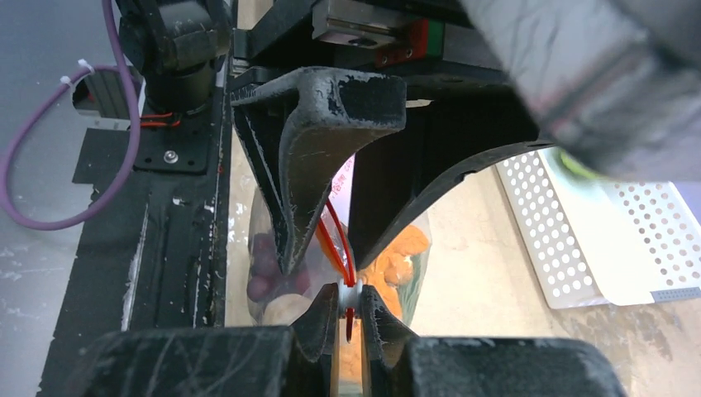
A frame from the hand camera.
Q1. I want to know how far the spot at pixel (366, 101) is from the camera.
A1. Its depth is about 6.8 cm.

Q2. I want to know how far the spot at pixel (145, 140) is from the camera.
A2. About 37.3 cm from the camera.

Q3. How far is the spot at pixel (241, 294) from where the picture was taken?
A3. It's about 33.9 cm away.

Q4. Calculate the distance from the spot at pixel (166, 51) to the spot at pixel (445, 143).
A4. 28.1 cm or so.

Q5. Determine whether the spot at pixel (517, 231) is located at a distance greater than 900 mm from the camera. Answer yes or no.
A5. no

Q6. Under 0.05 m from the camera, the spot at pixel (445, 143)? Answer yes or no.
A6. no

